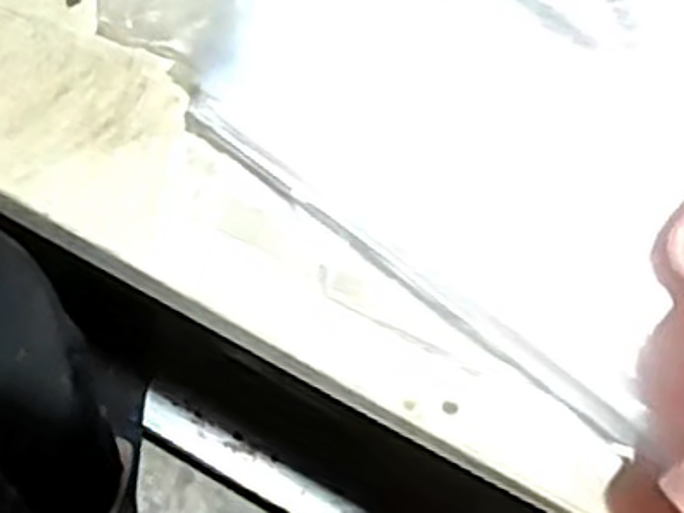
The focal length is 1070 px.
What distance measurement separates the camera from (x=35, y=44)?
0.49 metres

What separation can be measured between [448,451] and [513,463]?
2.6cm

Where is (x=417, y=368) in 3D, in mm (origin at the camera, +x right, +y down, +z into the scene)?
(28, 48, 486)

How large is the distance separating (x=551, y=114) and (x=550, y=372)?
126 mm

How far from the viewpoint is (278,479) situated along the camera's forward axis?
88.0 cm

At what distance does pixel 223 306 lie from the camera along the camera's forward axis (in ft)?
1.55

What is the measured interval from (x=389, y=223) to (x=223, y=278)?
8.0 centimetres

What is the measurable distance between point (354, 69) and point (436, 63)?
4.1cm

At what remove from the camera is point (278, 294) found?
1.580 ft

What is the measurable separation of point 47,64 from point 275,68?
0.11 metres

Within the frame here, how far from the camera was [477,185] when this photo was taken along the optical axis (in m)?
0.53

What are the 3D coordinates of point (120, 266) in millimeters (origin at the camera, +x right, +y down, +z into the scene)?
(-99, 5, 469)

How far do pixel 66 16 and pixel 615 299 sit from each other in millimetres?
278

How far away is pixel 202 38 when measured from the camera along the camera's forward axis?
493 mm

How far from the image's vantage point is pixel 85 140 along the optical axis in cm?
48.6

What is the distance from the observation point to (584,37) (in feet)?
1.68

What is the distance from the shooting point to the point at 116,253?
0.47 m

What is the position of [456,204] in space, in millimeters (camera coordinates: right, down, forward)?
(48, -25, 523)
